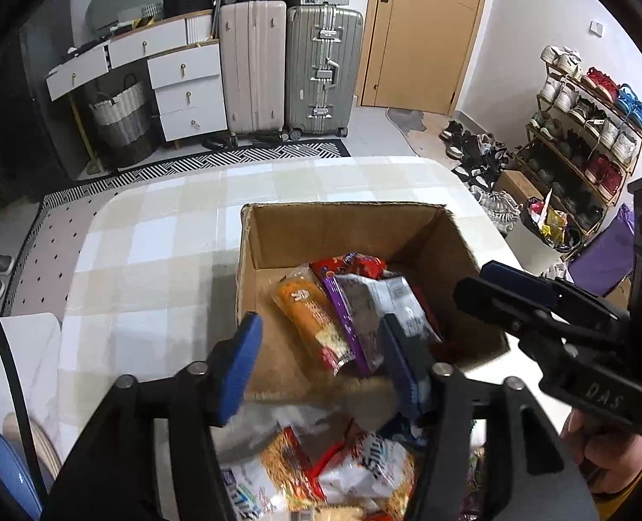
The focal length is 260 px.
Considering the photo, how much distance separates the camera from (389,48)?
5.260 ft

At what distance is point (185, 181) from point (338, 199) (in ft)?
0.92

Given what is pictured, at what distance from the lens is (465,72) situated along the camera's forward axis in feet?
5.97

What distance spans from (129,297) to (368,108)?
2.36 metres

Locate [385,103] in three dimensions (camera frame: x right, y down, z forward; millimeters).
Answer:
(597, -1453, 2055)

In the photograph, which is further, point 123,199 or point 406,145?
point 406,145

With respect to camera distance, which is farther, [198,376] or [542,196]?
[542,196]

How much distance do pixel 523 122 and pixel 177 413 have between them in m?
2.57

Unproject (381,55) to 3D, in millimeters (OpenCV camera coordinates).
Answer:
(510, -1722, 1655)

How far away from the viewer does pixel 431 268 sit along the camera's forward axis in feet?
0.99

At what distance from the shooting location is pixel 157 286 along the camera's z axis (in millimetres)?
290

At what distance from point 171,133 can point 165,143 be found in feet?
0.87

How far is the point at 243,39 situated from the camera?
94.1 cm

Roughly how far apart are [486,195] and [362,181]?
132.4 cm

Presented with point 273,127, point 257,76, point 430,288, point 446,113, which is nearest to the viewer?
point 430,288

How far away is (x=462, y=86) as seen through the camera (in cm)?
197.9

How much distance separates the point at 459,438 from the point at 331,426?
8.24 inches

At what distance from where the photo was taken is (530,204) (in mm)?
871

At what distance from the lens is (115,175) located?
4.054 ft

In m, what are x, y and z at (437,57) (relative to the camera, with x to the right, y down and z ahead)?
(1.090, -1.884, 1.701)

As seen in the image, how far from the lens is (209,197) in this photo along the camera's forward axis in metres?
0.39

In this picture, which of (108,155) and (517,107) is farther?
(517,107)

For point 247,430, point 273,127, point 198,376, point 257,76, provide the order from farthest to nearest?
point 273,127
point 257,76
point 247,430
point 198,376
